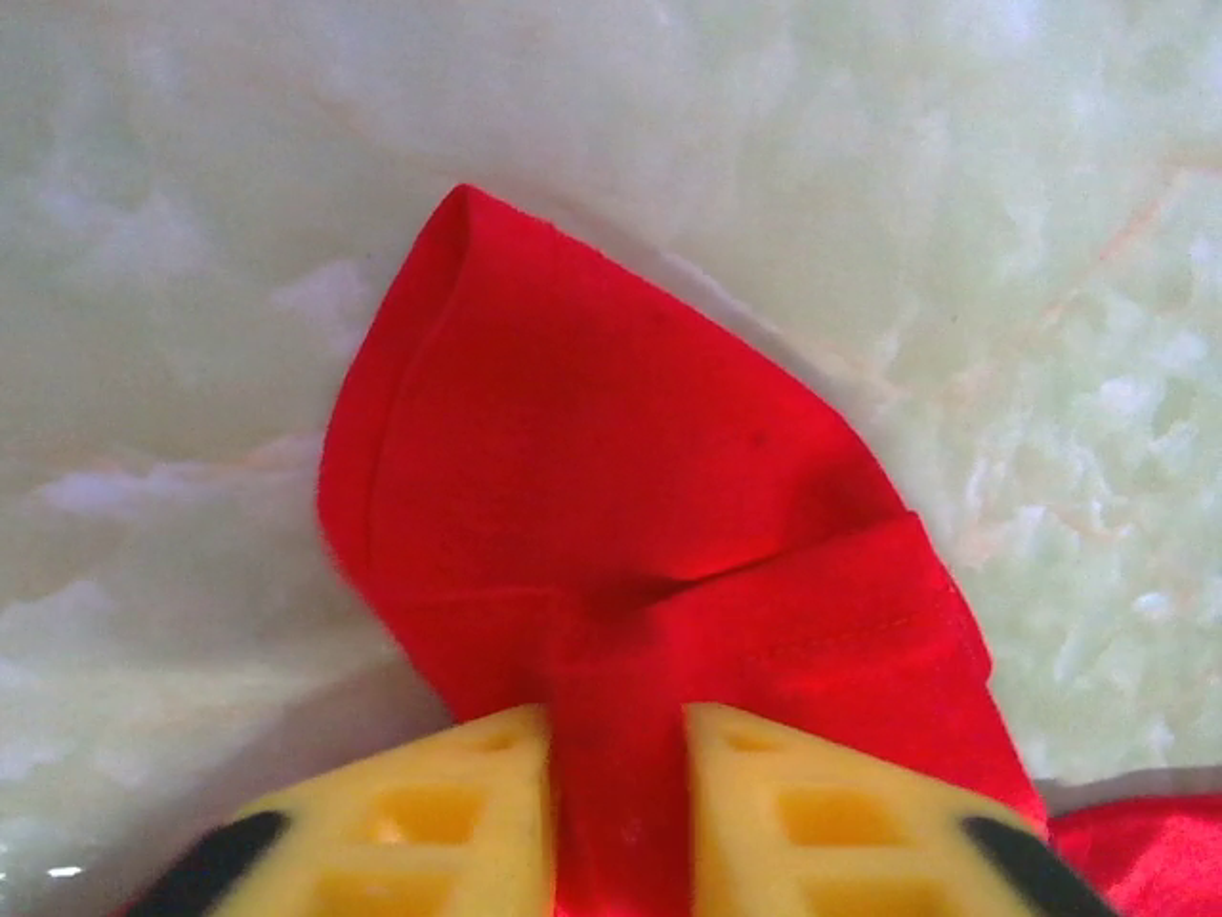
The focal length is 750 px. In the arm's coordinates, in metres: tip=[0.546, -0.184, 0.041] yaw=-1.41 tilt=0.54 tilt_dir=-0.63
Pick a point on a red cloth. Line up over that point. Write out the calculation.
Red cloth: pixel (600, 516)
Going straight down, the gripper lands at: (619, 692)
Error right in the picture ≈ 0.002 m
Error up in the picture ≈ 0.021 m
Picture right, in the arm's axes = (cos(yaw), sin(yaw)) = (cos(-1.41), sin(-1.41)) = (0.160, -0.987)
Picture up, in the arm's axes = (-sin(yaw), cos(yaw)) = (0.987, 0.160)
Move = error right * picture right + error up * picture up = 0.002 * (0.160, -0.987) + 0.021 * (0.987, 0.160) = (0.021, 0.001) m
New position = tip + move = (0.546, -0.184) + (0.021, 0.001) = (0.567, -0.183) m
Distance to move = sqrt(0.021^2 + 0.001^2) = 0.021 m
Already lined up (within 0.02 m)? 0.021 >= 0.02, so no
